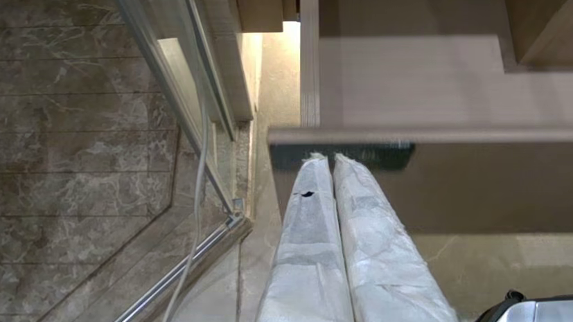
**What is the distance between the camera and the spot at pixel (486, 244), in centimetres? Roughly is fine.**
72 centimetres

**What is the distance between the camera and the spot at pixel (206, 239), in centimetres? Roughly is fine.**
70 centimetres

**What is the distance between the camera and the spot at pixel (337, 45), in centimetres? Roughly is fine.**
58 centimetres

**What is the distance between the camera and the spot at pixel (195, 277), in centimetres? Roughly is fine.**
70 centimetres

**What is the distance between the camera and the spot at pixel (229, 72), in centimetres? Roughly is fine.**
65 centimetres

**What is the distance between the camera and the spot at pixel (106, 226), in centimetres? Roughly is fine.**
72 centimetres

